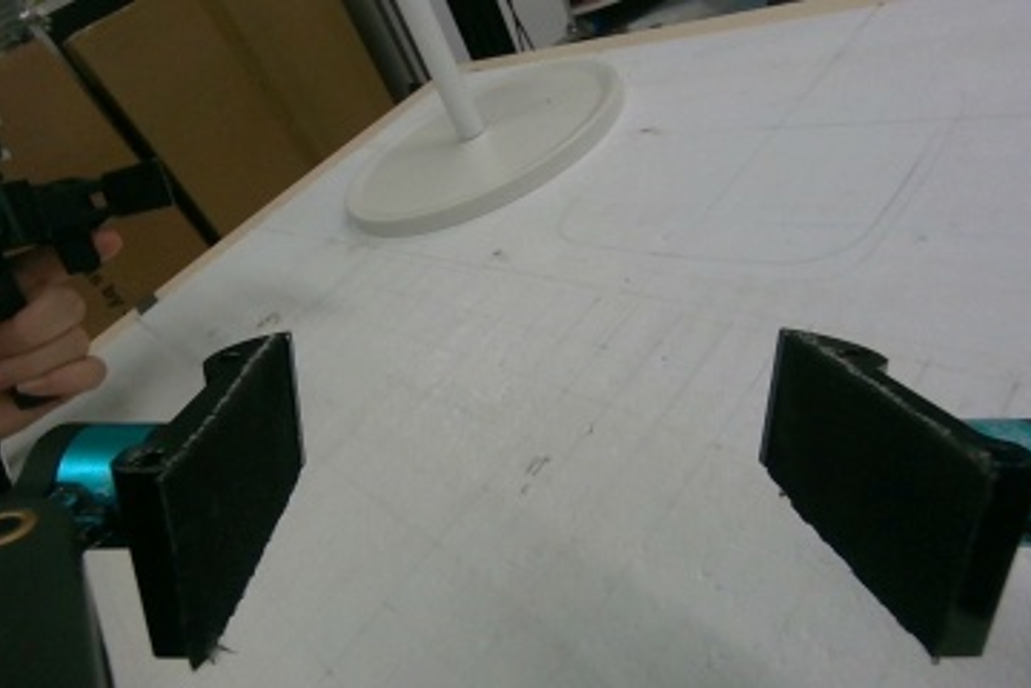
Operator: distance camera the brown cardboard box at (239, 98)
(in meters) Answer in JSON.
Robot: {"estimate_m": 1.73}
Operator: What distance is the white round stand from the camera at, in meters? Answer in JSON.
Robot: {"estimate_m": 0.41}
